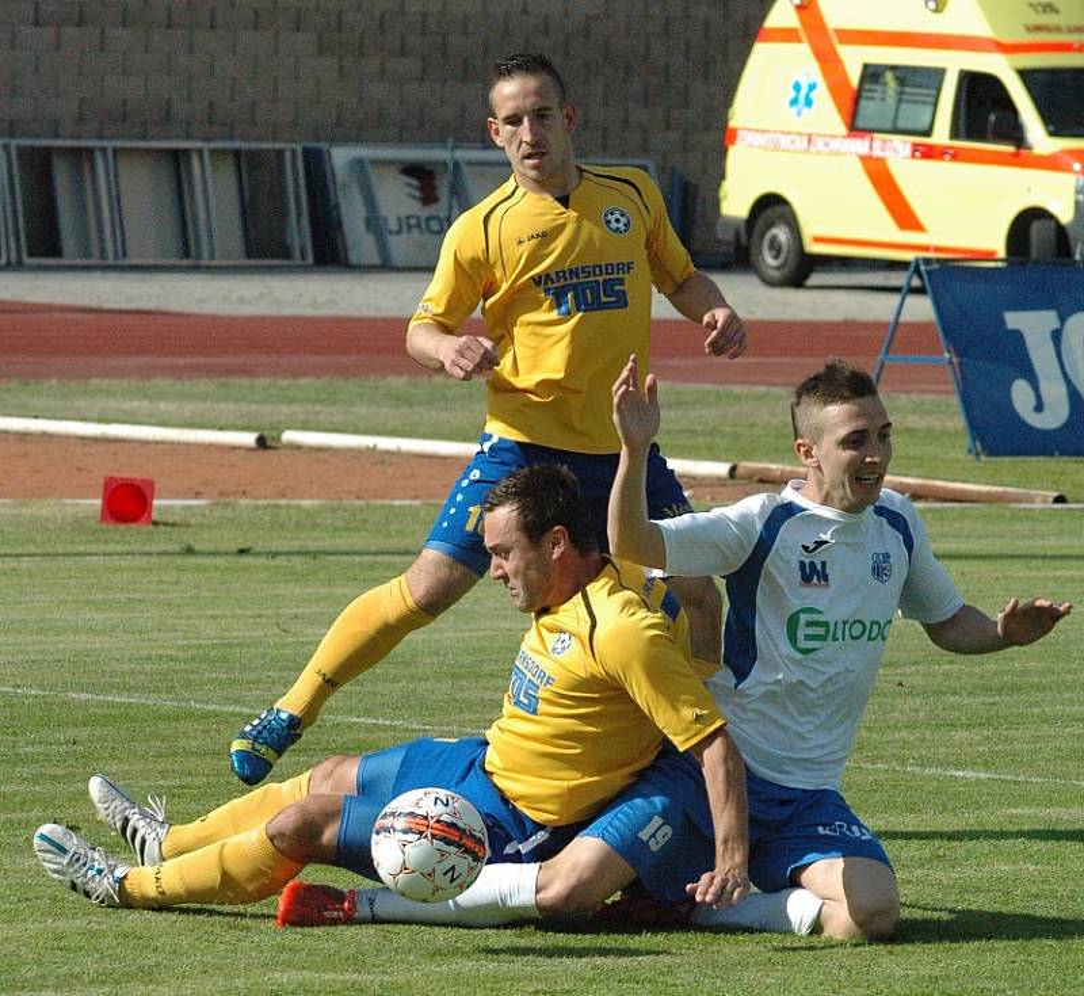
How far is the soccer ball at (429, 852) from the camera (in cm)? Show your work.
Edges: (370, 844), (488, 844)
True size ≈ 28.3 cm
Apparent size = 488 - 370 = 118 px
Focal length ≈ 5080 px
Depth = focal length * true size / apparent size = 5080 * 28.3 / 118 = 1218.3 cm
